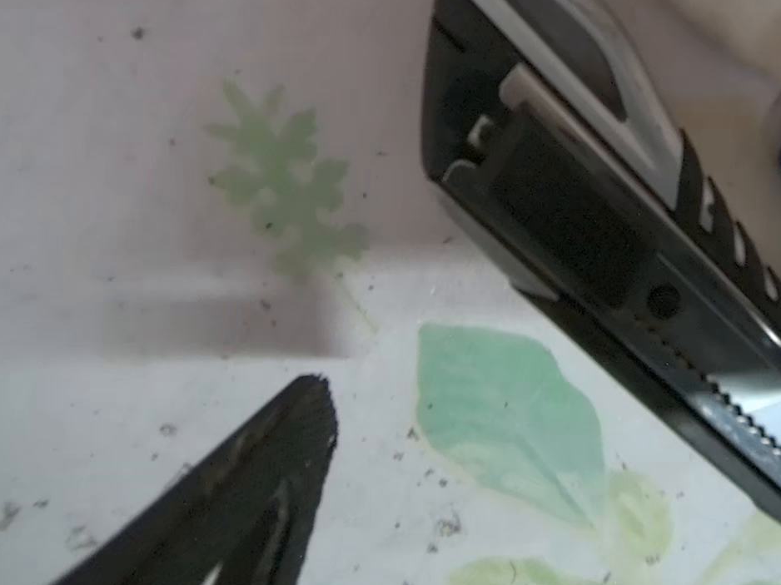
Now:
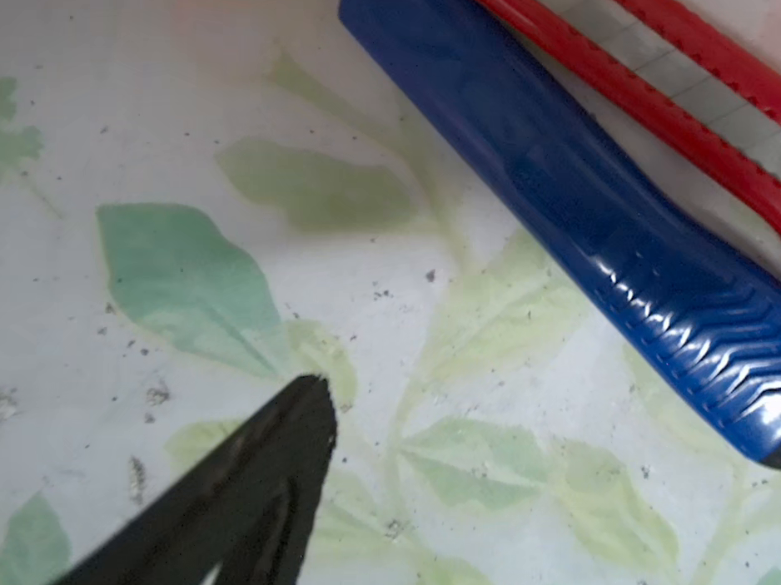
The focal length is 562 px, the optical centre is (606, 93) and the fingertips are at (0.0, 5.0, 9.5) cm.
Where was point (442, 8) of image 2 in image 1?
out of view
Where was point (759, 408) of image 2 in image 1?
out of view
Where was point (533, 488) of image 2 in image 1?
out of view
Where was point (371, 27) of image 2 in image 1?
out of view
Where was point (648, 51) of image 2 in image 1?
out of view
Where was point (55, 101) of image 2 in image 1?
[393, 197]
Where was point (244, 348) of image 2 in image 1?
[557, 492]
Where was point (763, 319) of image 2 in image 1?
out of view
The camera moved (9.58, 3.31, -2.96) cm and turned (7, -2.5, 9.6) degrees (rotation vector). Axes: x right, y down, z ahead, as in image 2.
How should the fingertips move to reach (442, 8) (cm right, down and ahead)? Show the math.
In image 1: out of view, so can't triangulate
Depth ≈ 12.0 cm
Right of the camera = (x − centre x) × depth / focal length = (442 − 606) × 12.0 / 562 = -3.5 cm
Down from the camera = (y − centre y) × depth / focal length = (8 − 93) × 12.0 / 562 = -1.8 cm
From the fingertips = (right, down, depth) − fingertips = (-3.5, -1.8, 12.0) − (0.0, 5.0, 9.5) = (-3.5, -6.8, 2.5) cm
Between the fingers? no
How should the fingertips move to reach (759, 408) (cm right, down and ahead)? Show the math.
In image 1: out of view, so can't triangulate
Depth ≈ 12.6 cm
Right of the camera ≈ 3.5 cm
Down from the camera ≈ 6.6 cm
From the fingertips = (right, down, depth) − fingertips = (3.5, 6.6, 12.6) − (0.0, 5.0, 9.5) = (3.5, 1.6, 3.1) cm
Between the fingers? no
